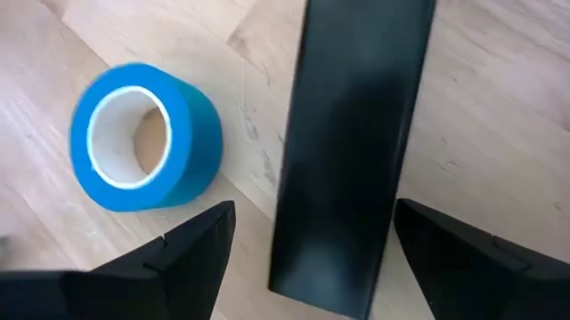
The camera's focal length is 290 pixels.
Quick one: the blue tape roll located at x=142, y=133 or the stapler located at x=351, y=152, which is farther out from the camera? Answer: The blue tape roll.
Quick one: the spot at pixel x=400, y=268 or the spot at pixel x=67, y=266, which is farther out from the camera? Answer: The spot at pixel x=67, y=266.
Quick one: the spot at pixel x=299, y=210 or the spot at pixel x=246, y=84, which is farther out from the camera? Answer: The spot at pixel x=246, y=84.
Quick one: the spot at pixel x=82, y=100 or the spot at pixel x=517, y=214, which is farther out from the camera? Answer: The spot at pixel x=82, y=100.
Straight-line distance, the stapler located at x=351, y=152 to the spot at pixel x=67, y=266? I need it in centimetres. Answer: Approx. 15.2 centimetres.
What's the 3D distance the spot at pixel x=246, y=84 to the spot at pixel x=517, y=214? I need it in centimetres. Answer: Approx. 10.7 centimetres.
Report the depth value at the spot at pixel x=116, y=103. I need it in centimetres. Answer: Approx. 11.8 centimetres.
